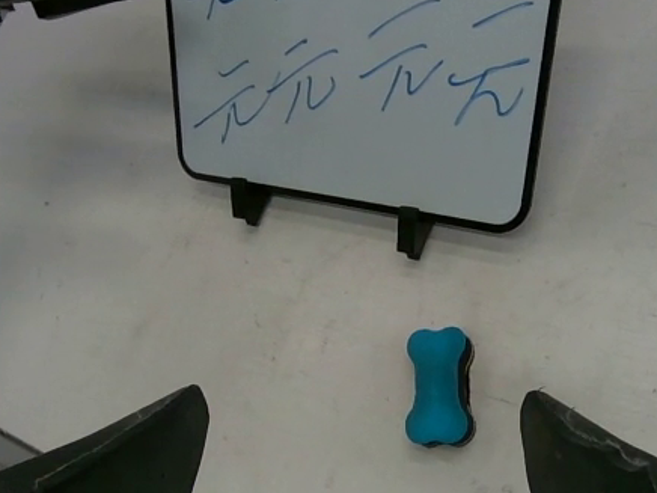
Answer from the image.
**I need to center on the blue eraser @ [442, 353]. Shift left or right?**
right

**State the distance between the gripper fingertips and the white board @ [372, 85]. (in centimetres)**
approximately 29.1 centimeters

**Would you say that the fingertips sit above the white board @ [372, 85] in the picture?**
no

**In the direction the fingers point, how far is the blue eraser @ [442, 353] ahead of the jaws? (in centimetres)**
approximately 13.9 centimeters

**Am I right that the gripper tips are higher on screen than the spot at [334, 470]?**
yes

